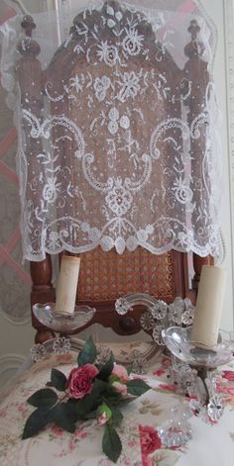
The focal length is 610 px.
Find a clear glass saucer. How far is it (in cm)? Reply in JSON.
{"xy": [62, 320], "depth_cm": 109.6}
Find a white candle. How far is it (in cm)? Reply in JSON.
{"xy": [208, 306], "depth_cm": 88.7}
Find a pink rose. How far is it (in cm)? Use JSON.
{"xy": [81, 381], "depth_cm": 93.2}
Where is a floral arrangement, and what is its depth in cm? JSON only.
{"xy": [85, 398], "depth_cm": 92.6}
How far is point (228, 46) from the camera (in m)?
1.562
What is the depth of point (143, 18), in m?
1.302
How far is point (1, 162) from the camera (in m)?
1.544
